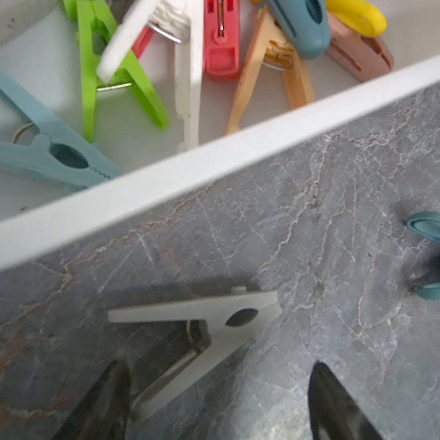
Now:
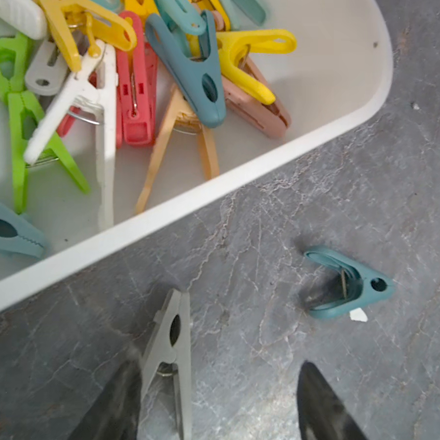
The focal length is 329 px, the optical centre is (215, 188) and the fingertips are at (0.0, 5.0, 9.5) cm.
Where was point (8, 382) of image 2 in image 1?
[72, 347]
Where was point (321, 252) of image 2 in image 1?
[431, 219]
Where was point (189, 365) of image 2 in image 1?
[278, 345]
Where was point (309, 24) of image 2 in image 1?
out of view
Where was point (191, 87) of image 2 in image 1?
[290, 5]
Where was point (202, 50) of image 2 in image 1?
out of view
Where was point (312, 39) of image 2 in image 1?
out of view
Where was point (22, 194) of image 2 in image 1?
[92, 120]
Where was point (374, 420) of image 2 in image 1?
out of view
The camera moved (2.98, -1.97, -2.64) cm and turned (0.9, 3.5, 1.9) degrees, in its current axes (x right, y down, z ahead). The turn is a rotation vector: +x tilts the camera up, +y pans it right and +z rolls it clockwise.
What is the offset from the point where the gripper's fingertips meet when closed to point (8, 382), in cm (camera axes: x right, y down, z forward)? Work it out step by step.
Same point in image 1: (72, 347)
Lens distortion: small
Without the rotation = (72, 347) rotated by (-0.9, -3.5, -1.9) degrees = (52, 363)
Disparity in x = 52 - 8 = 44 px
Pixels from centre = 52 - 215 = -163 px
Depth = (focal length · move right - pixels from centre · move ahead) / disparity = (329 · 2.98 - (-163) · (-2.64)) / 44 = (980.42 - 430.32) / 44 = 550.1 / 44 = 12.5 cm
Right of the camera ≈ -7.9 cm
Down from the camera ≈ 6.9 cm
From the fingertips = (right, down, depth) - fingertips = (-7.9, 6.9, 12.5) - (0.0, 5.0, 9.5) = (-7.9, 1.9, 3.0) cm
Would closing now pinch that exact spot? no
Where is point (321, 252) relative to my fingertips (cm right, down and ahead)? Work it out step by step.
Same point in image 1: (431, 219)
Lens distortion: small
Without the rotation = (431, 219) rotated by (-0.9, -3.5, -1.9) degrees = (405, 216)
Disparity in x = 405 - 321 = 84 px
Pixels from centre = 405 - 215 = 190 px
Depth = (focal length · move right - pixels from centre · move ahead) / disparity = (329 · 2.98 - 190 · (-2.64)) / 84 = (980.42 - (-501.6)) / 84 = 1482.02 / 84 = 17.6 cm
Right of the camera ≈ 5.7 cm
Down from the camera ≈ 3.2 cm
From the fingertips = (right, down, depth) - fingertips = (5.7, 3.2, 17.6) - (0.0, 5.0, 9.5) = (5.7, -1.8, 8.1) cm
Would closing now pinch that exact spot? no
